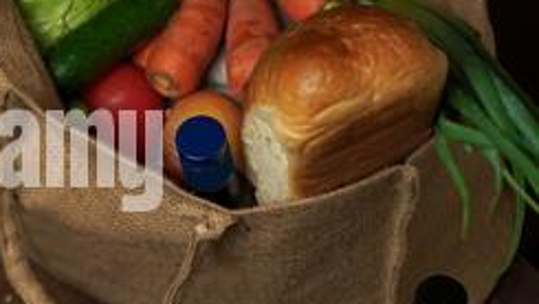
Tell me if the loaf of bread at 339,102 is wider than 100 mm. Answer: Yep.
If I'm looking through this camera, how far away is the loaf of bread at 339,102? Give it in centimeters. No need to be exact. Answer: ~151 cm.
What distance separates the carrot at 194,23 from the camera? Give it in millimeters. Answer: ~1688 mm.
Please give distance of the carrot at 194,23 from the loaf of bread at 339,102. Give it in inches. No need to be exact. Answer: ~8 in.
